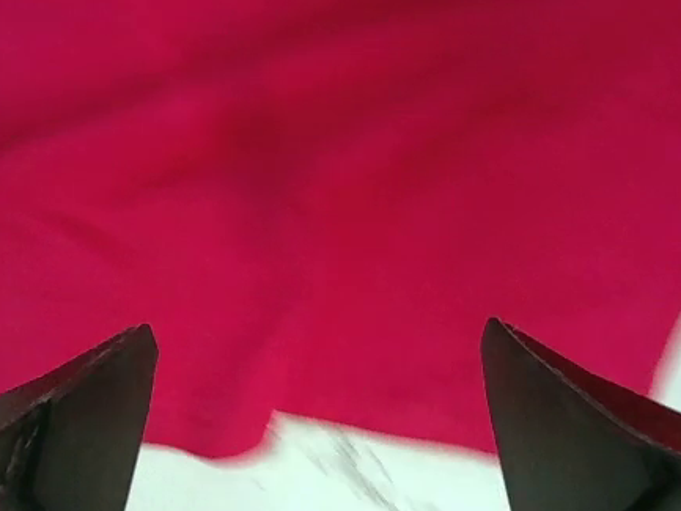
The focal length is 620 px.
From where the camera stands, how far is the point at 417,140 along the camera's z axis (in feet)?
0.95

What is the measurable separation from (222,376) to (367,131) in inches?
5.53

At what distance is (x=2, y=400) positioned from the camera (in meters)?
0.10

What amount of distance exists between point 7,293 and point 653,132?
1.048ft

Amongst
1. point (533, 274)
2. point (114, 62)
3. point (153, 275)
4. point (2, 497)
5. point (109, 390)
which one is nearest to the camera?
point (2, 497)

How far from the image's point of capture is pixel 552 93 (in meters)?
0.29

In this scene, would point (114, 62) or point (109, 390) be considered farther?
point (114, 62)

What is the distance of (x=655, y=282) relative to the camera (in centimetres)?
32.1

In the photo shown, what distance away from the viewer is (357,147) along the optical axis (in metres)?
0.29

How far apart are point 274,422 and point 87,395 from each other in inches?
8.85

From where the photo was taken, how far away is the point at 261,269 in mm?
297

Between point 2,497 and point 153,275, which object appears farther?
point 153,275

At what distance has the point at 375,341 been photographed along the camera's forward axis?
0.31 m

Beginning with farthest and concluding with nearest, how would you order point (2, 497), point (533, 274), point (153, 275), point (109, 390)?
1. point (533, 274)
2. point (153, 275)
3. point (109, 390)
4. point (2, 497)

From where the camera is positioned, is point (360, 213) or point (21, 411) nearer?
point (21, 411)

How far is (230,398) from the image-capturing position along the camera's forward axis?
1.025 ft

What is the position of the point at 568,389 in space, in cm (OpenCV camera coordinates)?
(3.7, 2.2, 10.0)

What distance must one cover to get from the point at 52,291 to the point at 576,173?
258 millimetres

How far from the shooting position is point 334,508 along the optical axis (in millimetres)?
337

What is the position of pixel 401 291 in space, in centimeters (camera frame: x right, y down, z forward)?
(3.0, 1.8, 30.8)

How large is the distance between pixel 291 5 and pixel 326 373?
0.18m

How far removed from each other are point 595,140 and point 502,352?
203 millimetres

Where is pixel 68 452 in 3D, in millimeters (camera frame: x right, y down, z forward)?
(-43, 31, 96)
